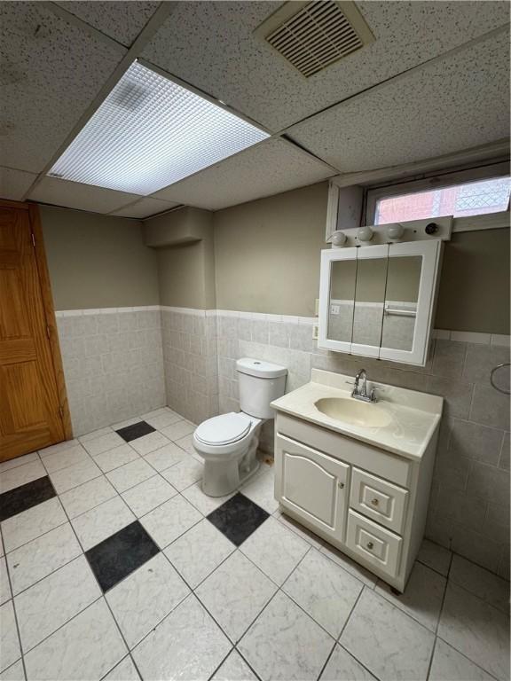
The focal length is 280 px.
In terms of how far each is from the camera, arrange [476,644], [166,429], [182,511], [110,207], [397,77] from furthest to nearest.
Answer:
[166,429] → [110,207] → [182,511] → [476,644] → [397,77]

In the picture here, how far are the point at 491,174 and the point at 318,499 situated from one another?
178 cm

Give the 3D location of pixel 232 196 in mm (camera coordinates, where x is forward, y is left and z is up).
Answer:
(1926, 158, 1006)

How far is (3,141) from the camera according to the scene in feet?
3.77

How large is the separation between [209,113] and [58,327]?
7.06 ft

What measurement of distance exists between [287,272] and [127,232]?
1.70 metres

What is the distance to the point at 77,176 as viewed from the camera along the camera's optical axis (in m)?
1.58

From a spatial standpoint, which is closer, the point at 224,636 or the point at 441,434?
the point at 224,636

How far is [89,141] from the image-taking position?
1.20 meters

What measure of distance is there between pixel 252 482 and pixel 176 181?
6.82ft

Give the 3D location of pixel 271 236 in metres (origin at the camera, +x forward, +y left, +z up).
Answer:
(1.98, -0.11, 0.75)

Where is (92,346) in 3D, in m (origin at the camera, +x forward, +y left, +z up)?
(2.56, 1.51, -0.05)

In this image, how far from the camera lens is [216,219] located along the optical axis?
7.70 ft

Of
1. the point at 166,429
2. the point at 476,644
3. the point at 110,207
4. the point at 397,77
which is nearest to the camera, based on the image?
the point at 397,77

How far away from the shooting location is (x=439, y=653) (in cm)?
110

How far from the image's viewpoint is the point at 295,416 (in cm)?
147

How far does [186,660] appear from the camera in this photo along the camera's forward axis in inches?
42.3

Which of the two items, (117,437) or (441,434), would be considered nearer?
(441,434)

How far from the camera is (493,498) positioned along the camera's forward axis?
136 cm

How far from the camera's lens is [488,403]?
131 cm

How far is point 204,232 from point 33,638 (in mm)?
2484

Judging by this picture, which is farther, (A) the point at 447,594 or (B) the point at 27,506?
(B) the point at 27,506

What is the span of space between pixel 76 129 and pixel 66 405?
86.4 inches
